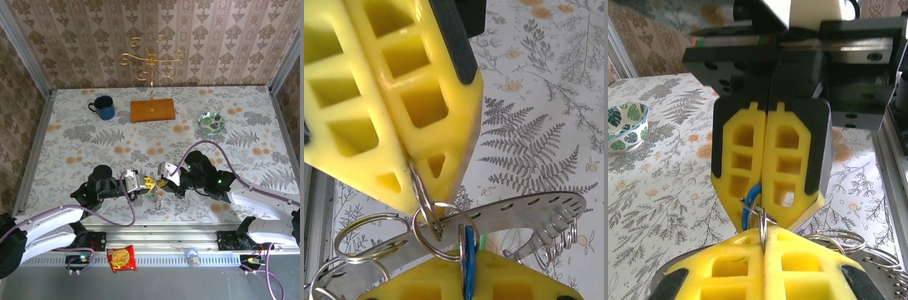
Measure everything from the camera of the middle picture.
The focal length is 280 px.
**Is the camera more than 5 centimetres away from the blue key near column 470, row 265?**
yes

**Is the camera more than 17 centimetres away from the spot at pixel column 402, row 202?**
no

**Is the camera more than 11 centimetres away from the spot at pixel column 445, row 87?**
no

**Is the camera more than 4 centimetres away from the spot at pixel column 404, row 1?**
yes

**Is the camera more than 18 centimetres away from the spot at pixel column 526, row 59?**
yes

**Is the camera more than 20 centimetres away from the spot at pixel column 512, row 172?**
yes

